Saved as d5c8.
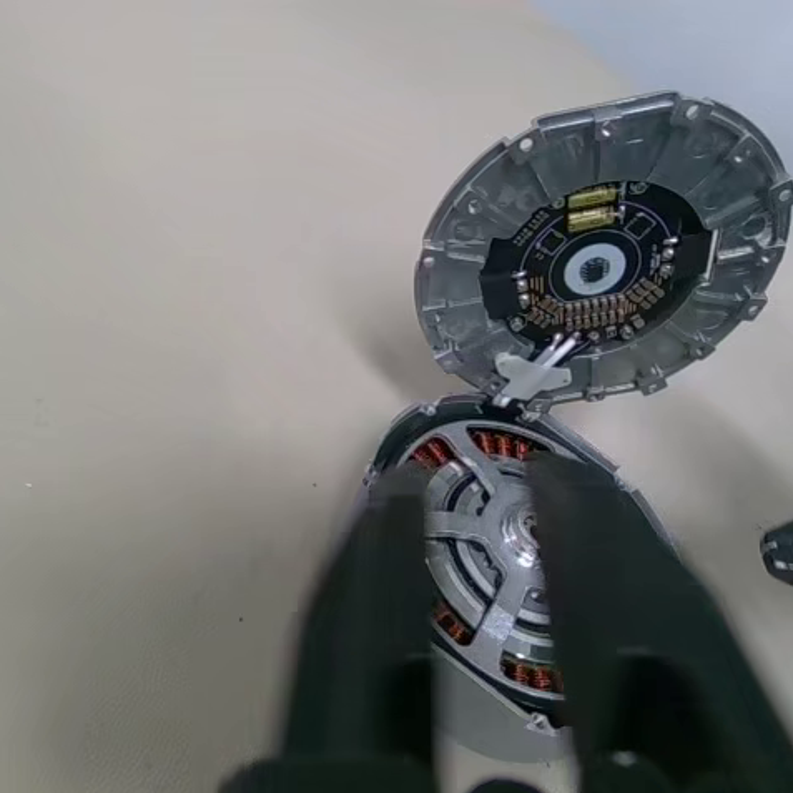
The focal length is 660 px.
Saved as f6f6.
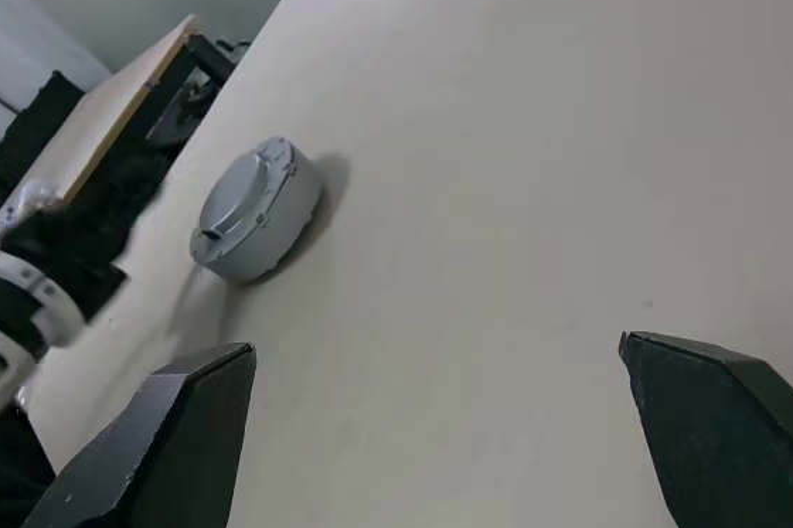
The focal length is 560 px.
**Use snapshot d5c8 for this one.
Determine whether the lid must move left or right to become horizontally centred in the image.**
Left.

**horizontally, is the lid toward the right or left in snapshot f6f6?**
Left.

